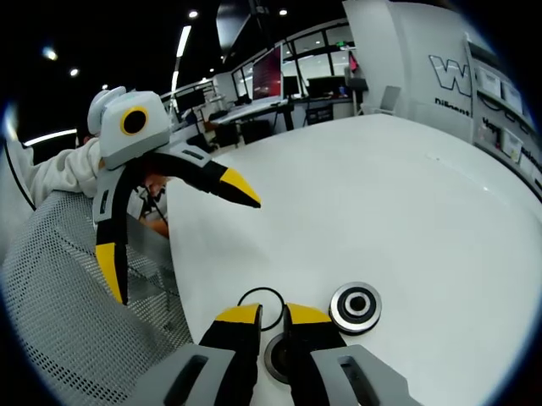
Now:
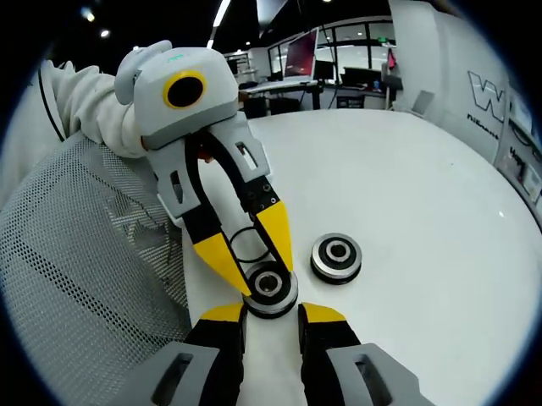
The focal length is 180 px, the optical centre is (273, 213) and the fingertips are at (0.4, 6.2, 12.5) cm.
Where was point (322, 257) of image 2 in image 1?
[342, 313]
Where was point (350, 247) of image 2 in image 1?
[369, 296]
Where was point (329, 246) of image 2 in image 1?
[348, 300]
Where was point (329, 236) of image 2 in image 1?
[346, 287]
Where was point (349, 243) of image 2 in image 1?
[367, 292]
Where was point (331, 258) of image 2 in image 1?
[352, 313]
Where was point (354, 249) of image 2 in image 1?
[373, 297]
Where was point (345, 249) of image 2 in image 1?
[364, 301]
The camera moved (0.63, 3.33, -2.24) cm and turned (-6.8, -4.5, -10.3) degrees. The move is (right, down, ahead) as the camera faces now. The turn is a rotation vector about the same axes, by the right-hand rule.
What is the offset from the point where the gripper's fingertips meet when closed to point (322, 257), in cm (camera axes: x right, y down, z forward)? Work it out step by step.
Same point in image 1: (342, 313)
Lens distortion: too large to triangulate
Depth: about 13.6 cm
Right of the camera: about 3.8 cm
Down from the camera: about 3.5 cm
Offset = (right, down, depth) - fingertips = (3.8, 3.5, 13.6) - (0.4, 6.2, 12.5) = (3.4, -2.7, 1.1) cm
If I closed now, would that point be between the fingertips? no
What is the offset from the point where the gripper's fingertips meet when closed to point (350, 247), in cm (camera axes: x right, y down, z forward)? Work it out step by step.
Same point in image 1: (369, 296)
Lens distortion: too large to triangulate
Depth: about 13.6 cm
Right of the camera: about 6.2 cm
Down from the camera: about 2.7 cm
Offset = (right, down, depth) - fingertips = (6.2, 2.7, 13.6) - (0.4, 6.2, 12.5) = (5.8, -3.5, 1.1) cm
If I closed now, would that point be between the fingertips? no
